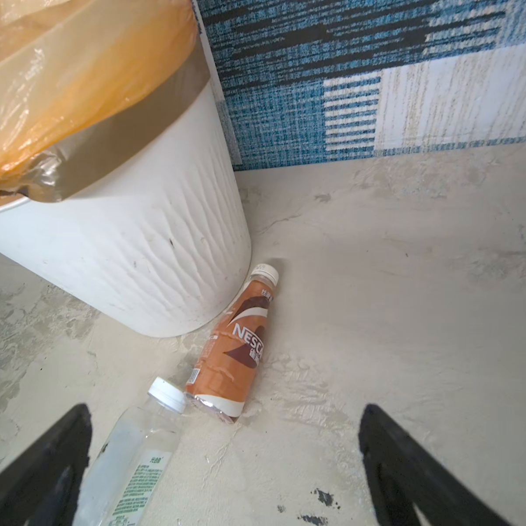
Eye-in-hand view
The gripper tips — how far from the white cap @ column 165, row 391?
around 21.3 centimeters
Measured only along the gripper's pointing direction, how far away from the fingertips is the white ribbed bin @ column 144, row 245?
around 15.0 centimeters
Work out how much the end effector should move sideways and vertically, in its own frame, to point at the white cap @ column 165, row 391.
left 5.7 centimeters / down 14.9 centimeters
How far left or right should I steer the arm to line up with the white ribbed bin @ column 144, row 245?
left 6.1 centimeters
